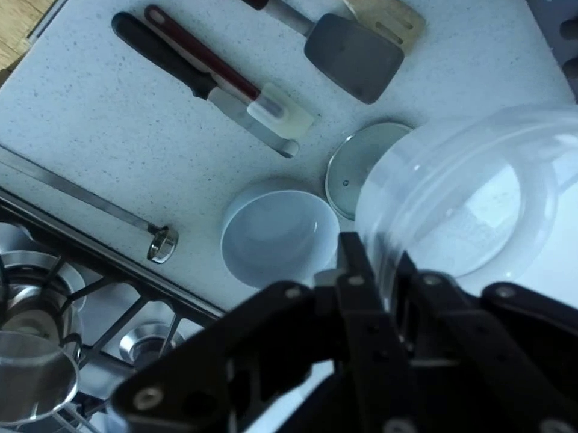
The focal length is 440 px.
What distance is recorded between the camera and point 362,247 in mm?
154

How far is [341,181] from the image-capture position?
0.681 meters

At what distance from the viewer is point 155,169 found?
0.607 meters

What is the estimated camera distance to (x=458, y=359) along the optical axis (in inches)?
3.71

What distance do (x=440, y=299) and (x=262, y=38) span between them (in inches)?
19.76

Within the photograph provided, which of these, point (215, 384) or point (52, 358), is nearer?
point (215, 384)

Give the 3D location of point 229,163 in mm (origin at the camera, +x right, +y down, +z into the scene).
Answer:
(-85, -75, 630)

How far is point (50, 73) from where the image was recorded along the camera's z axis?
1.677 feet

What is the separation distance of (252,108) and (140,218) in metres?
0.228

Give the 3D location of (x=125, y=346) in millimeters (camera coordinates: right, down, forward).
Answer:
(-284, 226, 765)

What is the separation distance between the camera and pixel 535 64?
67.2cm

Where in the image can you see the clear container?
(506,211)

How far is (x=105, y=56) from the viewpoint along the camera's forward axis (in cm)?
51.7

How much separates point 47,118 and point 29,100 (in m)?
0.027

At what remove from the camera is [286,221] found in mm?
701

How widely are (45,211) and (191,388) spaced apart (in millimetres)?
599

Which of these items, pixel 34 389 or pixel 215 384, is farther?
pixel 34 389

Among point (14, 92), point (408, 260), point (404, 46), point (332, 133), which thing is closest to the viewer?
point (408, 260)
